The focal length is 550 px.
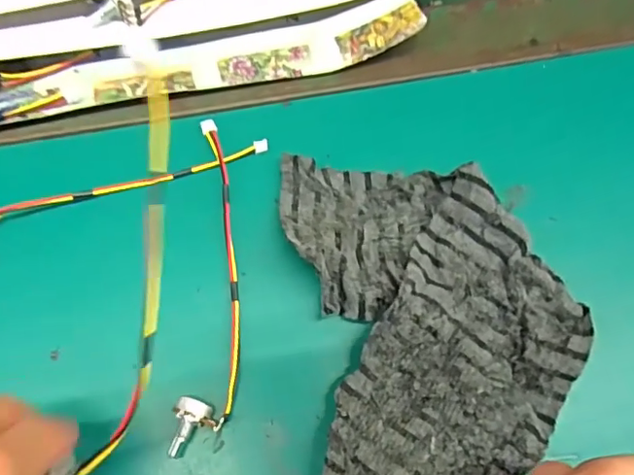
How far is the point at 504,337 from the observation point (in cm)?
25.3

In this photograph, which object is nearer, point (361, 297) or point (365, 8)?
point (361, 297)

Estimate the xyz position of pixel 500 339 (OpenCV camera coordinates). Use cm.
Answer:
(8.2, 4.6, 25.3)

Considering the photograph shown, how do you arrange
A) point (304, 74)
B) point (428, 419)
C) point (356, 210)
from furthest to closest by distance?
point (304, 74)
point (356, 210)
point (428, 419)

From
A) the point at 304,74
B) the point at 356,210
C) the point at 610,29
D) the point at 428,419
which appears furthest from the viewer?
the point at 610,29

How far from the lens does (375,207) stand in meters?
0.279

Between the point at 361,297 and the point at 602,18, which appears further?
the point at 602,18

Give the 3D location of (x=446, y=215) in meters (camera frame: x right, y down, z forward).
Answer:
(0.062, -0.011, 0.272)

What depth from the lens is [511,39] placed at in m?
0.325

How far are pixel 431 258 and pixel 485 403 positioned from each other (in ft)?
0.224

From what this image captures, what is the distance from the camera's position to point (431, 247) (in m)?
0.267

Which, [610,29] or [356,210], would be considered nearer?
[356,210]

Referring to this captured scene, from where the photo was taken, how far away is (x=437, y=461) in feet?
0.774

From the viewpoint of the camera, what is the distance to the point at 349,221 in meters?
0.269

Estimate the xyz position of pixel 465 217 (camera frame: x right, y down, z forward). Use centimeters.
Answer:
(7.0, -1.0, 26.7)

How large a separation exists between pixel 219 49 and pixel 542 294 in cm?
20.9

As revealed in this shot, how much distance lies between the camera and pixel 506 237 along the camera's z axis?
10.46 inches

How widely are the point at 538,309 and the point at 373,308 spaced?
74mm

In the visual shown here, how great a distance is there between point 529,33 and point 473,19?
33 mm

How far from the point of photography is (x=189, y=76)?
0.292 meters

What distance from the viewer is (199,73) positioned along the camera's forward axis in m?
0.293

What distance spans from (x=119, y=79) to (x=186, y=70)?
1.43 inches

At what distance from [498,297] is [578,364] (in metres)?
0.042
